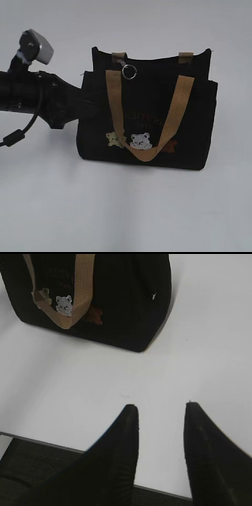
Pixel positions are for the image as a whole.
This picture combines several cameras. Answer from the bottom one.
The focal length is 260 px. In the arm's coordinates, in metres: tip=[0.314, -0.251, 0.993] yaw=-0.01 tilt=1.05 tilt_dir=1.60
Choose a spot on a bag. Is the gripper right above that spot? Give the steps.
Bag: at (127, 301)
Spot straight below the gripper: (173, 503)
Gap right in the image ≈ -0.049 m
Gap up in the image ≈ 0.233 m
Image right, in the arm's axes = (cos(yaw), sin(yaw)) = (cos(-0.01), sin(-0.01)) = (1.000, -0.010)
Image up, in the arm's axes = (-sin(yaw), cos(yaw)) = (0.010, 1.000)
Move = gap right × image right + gap up × image up = -0.049 × (1.000, -0.010) + 0.233 × (0.010, 1.000) = (-0.047, 0.233) m
Target = tip + move = (0.314, -0.251) + (-0.047, 0.233) = (0.267, -0.018) m
Length of the move = √((-0.047)² + 0.233²) = 0.238 m
Lined up (within 0.02 m)? 0.238 ≥ 0.02, so no
